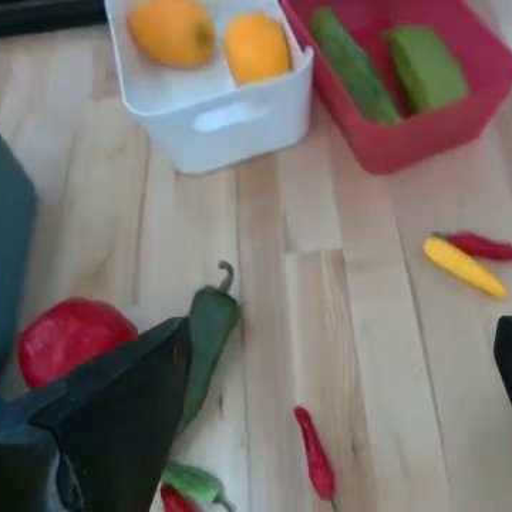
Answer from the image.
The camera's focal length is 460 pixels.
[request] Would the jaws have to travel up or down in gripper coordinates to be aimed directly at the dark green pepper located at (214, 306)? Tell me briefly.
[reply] Go down.
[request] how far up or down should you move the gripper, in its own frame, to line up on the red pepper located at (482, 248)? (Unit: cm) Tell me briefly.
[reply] You'd move 4.8cm down.
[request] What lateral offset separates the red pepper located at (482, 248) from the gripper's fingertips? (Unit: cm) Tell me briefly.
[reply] Something like 11.8cm right.
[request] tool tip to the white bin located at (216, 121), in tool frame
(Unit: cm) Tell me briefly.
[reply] It needs 7.3cm left, 3.6cm up and 25.5cm forward.
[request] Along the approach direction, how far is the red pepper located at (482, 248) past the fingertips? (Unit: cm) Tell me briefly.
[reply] Something like 21.5cm.
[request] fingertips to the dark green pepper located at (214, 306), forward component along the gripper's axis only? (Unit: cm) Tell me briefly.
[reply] 17.6cm.
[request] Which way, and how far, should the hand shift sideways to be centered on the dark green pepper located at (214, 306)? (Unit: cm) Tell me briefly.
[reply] Should be 6.8cm left.
